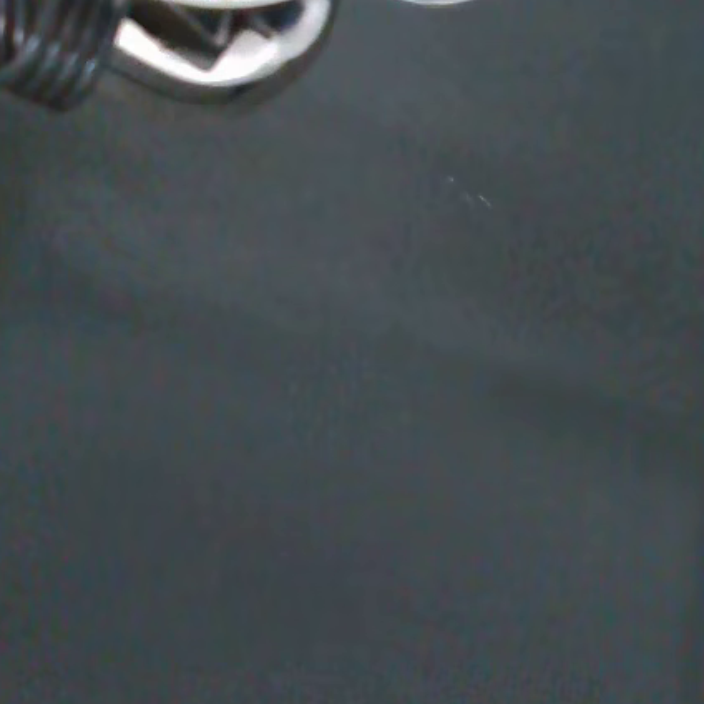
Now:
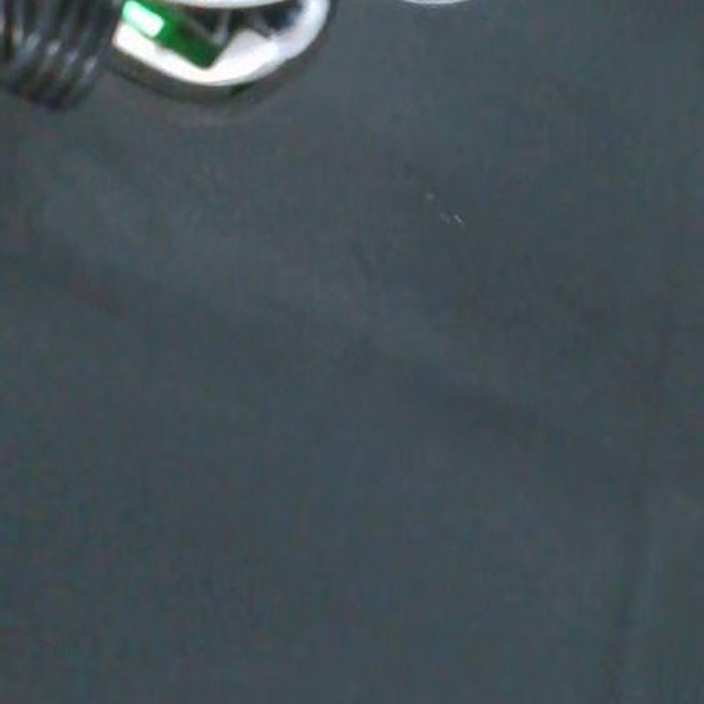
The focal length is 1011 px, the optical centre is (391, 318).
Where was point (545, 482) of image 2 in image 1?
[602, 458]
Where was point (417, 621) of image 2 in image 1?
[478, 612]
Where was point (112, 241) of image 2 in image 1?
[128, 258]
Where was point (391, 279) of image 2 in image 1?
[417, 267]
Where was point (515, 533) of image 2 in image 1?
[575, 513]
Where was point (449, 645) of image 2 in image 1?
[514, 634]
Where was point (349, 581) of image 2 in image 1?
[402, 577]
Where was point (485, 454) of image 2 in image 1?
[534, 434]
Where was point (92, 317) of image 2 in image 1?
[114, 335]
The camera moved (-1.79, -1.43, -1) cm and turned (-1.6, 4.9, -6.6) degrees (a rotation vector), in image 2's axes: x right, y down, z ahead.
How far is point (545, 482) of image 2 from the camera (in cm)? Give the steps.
Match in image 1: (602, 458)
Lens distortion: small
With the camera's turn undone = (602, 458) rotated by (1.6, -4.9, 6.6) degrees = (497, 446)
Disparity in x = 497 - 545 = -48 px
Pixels from centre = 497 - 391 = 106 px
Depth = (focal length · move right - pixels from centre · move ahead) / disparity = (1011 · (-1.79) - 106 · (-1)) / (-48) = (-1809.69 - (-106)) / (-48) = -1703.69 / (-48) = 35.5 cm
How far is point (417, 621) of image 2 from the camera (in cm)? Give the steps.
Match in image 1: (478, 612)
Lens distortion: small
With the camera's turn undone = (478, 612) rotated by (1.6, -4.9, 6.6) degrees = (359, 584)
Disparity in x = 359 - 417 = -58 px
Pixels from centre = 359 - 391 = -32 px
Depth = (focal length · move right - pixels from centre · move ahead) / disparity = (1011 · (-1.79) - (-32) · (-1)) / (-58) = (-1809.69 - 32) / (-58) = -1841.69 / (-58) = 31.8 cm
